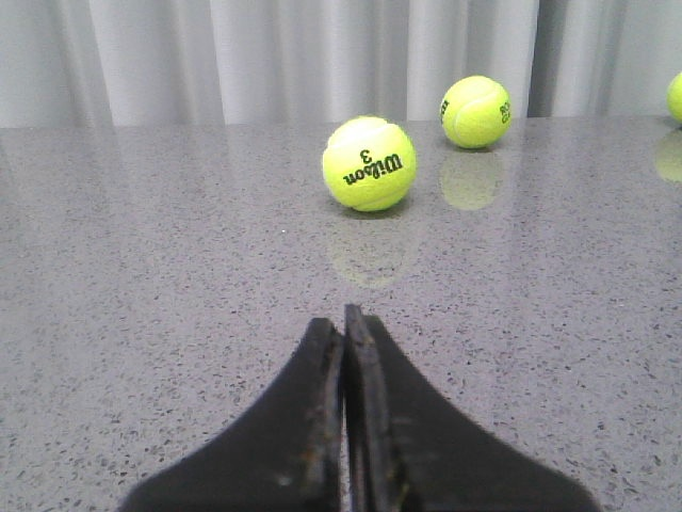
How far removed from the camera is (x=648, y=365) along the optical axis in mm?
215

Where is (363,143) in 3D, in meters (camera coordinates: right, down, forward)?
(0.014, -0.056, 0.321)

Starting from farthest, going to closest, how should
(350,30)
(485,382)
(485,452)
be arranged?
1. (350,30)
2. (485,382)
3. (485,452)

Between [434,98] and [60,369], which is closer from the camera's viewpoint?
[60,369]

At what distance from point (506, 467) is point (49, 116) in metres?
0.699

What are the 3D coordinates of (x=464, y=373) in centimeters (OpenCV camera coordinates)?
(5.0, 5.6, 21.4)

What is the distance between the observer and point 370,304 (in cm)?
26.3

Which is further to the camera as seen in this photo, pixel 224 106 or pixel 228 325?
pixel 224 106

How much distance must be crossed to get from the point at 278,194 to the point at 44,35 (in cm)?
39.4

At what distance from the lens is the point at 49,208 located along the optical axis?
0.398 metres

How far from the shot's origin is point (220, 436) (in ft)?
0.225

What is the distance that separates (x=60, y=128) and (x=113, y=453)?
549mm

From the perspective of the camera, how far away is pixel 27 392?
21.6cm

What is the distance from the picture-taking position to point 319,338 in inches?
3.93

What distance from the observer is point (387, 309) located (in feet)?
0.844

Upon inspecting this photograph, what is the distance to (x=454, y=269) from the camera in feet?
0.957

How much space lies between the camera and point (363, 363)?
0.295 feet

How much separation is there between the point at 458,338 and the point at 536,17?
0.454 metres

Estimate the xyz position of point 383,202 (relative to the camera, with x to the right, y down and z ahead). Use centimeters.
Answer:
(2.7, -2.2, 34.7)

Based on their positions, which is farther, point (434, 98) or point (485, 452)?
point (434, 98)

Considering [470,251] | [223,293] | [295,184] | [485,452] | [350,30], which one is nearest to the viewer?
[485,452]

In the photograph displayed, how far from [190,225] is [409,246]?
151mm

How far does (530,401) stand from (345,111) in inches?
17.97
